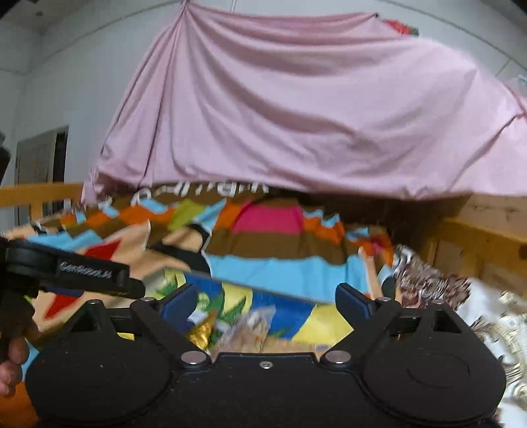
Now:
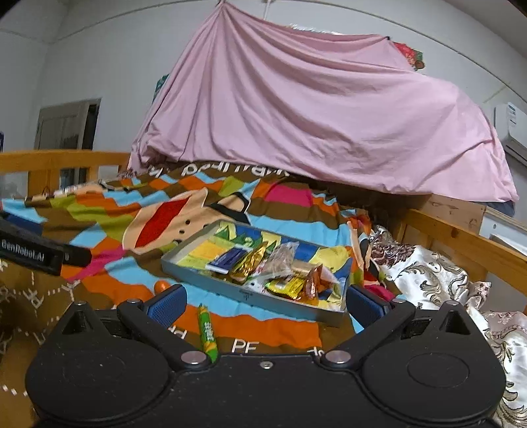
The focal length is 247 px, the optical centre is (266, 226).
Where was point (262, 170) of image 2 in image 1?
[232, 187]
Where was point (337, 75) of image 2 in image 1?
[321, 51]
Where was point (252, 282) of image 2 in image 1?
hidden
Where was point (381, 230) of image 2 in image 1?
[408, 255]
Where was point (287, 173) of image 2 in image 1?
[265, 188]
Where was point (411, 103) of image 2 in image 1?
[424, 72]
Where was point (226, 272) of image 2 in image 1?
hidden
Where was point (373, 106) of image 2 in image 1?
[374, 81]
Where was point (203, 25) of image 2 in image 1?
[164, 28]
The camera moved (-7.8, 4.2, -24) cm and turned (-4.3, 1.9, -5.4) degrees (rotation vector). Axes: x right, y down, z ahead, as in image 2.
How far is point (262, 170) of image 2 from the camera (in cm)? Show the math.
Match in image 1: (232, 187)
Lens distortion: small
Corrected for the turn = (232, 187) rotated by (4.3, -1.9, 5.4) degrees = (228, 164)
Disparity in x = 228 - 262 = -34 px
Pixels from centre = 228 - 266 = -38 px
Depth = (focal length * move right - pixels from centre * move ahead) / disparity = (247 * (-7.8) - (-38) * (-24)) / (-34) = (-1926.6 - 912) / (-34) = -2838.6 / (-34) = 83.5 cm
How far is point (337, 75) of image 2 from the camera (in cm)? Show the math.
Match in image 1: (321, 51)
Lens distortion: too large to triangulate
Depth ~ 75.5 cm
